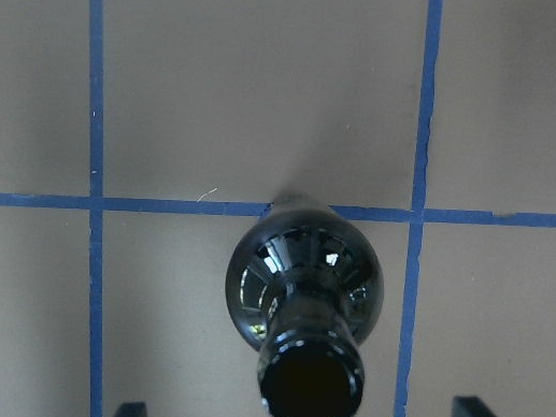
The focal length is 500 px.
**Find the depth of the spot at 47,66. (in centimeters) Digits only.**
36.6

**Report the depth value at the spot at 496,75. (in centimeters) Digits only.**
36.0

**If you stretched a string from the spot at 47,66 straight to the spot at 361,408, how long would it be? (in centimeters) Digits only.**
35.4

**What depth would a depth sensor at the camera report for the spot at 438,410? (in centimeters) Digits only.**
38.6

